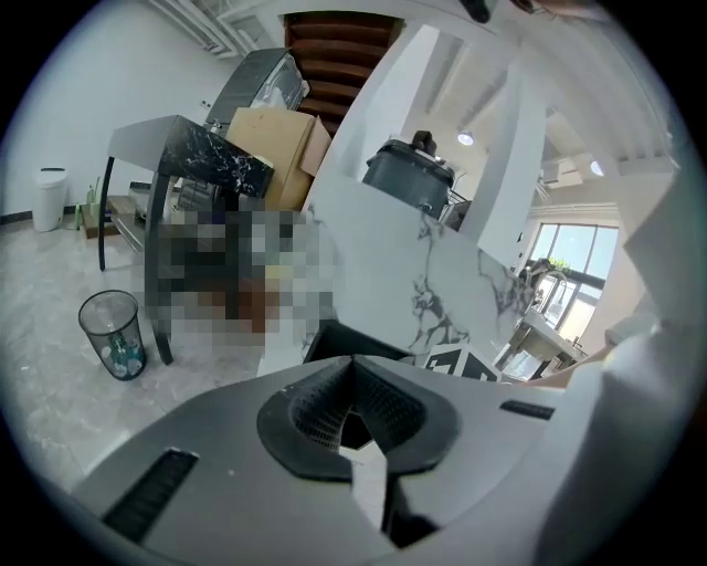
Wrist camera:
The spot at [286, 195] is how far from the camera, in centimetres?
74.8 centimetres
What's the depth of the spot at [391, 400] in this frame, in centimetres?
6.9 centimetres
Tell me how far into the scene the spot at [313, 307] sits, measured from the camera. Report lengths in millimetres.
273 millimetres
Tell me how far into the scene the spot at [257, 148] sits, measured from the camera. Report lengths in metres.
0.629 metres
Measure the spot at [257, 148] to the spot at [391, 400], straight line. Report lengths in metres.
1.004 metres
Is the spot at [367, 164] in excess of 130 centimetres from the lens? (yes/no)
no
